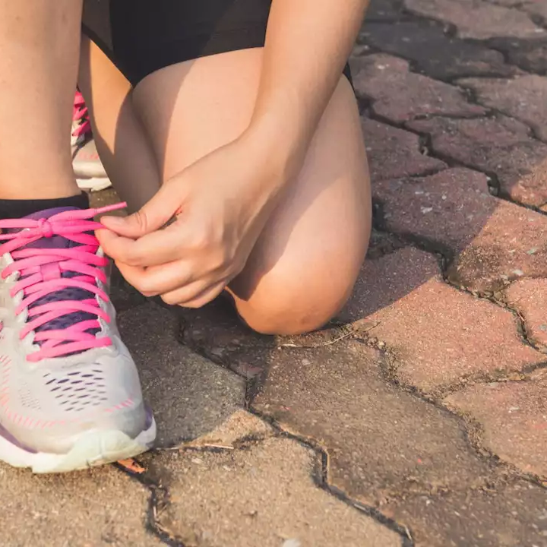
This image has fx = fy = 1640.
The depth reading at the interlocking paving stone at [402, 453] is 1003 mm.
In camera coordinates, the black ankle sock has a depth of 1029 mm.
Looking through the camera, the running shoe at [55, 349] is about 985 mm away.
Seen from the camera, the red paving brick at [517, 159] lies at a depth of 1385 mm.
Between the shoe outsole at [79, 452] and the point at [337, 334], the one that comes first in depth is the shoe outsole at [79, 452].
